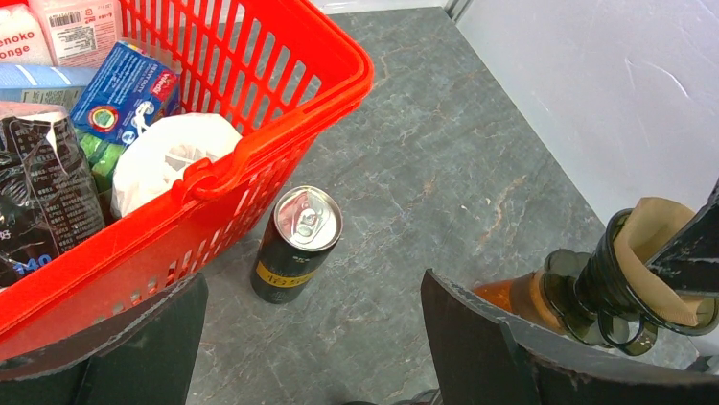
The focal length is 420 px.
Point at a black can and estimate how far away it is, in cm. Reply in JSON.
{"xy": [305, 225], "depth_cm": 31.2}
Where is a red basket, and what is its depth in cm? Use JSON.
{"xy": [305, 42], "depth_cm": 28.5}
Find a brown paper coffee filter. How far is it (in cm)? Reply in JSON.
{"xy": [661, 216], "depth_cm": 31.9}
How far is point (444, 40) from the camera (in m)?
0.72
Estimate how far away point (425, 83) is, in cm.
65.8
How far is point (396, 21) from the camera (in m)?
0.71
